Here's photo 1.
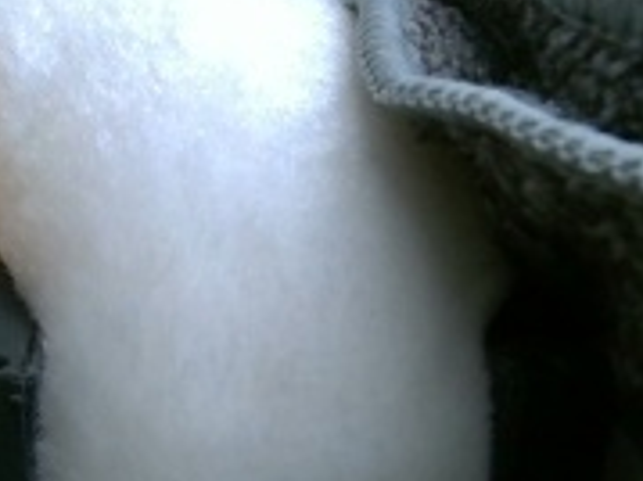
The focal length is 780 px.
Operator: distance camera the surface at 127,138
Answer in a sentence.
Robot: The surface at 127,138 lies at roughly 8.1 cm from the camera.
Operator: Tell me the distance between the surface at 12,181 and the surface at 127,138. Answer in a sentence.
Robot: Between the surface at 12,181 and the surface at 127,138, the distance is 1.3 cm.
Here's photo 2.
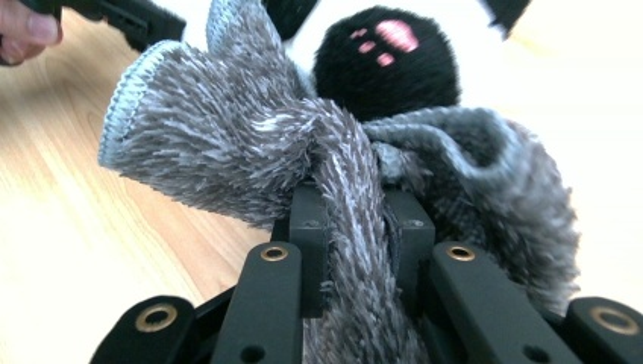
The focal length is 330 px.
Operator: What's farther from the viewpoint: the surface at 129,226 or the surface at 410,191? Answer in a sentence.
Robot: Between the surface at 129,226 and the surface at 410,191, the one lying at greater depth is the surface at 129,226.
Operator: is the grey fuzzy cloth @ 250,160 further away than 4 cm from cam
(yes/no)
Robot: Yes
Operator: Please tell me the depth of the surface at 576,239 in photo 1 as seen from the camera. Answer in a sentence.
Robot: Seen from the camera, the surface at 576,239 in photo 1 lies at a depth of 7.8 cm.
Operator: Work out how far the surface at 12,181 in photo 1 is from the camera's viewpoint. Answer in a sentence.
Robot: By my estimate, the surface at 12,181 in photo 1 is 8.0 cm from the camera.
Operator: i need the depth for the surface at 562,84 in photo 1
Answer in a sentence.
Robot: The surface at 562,84 in photo 1 sits 8.6 cm from the camera.
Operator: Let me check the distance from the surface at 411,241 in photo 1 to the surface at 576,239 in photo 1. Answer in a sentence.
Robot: A string stretched from the surface at 411,241 in photo 1 to the surface at 576,239 in photo 1 would measure 1.5 cm.
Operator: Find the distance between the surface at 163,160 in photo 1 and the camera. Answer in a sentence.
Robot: The z-distance from the camera to the surface at 163,160 in photo 1 is 8.1 cm.
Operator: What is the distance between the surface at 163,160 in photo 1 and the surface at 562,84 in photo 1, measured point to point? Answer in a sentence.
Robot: The direct distance between the surface at 163,160 in photo 1 and the surface at 562,84 in photo 1 works out to 4.1 cm.
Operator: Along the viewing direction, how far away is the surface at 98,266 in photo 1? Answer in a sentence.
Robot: Seen from the camera, the surface at 98,266 in photo 1 lies at a depth of 7.8 cm.
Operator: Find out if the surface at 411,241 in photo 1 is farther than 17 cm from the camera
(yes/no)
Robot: No
